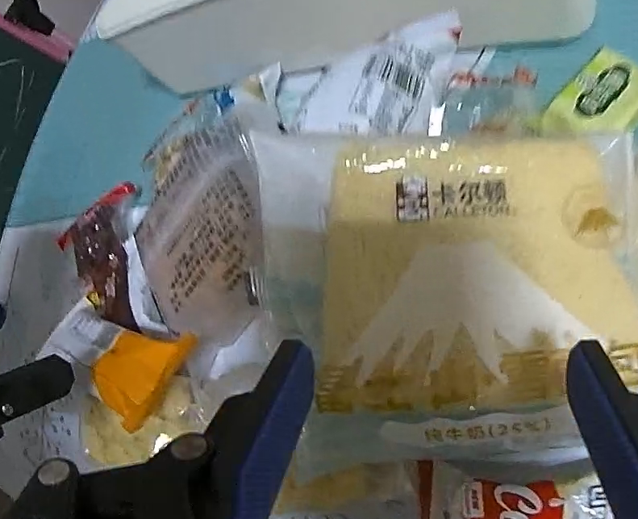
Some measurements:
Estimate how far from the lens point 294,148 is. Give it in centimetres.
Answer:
18.7 cm
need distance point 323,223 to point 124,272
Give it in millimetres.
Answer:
160 mm
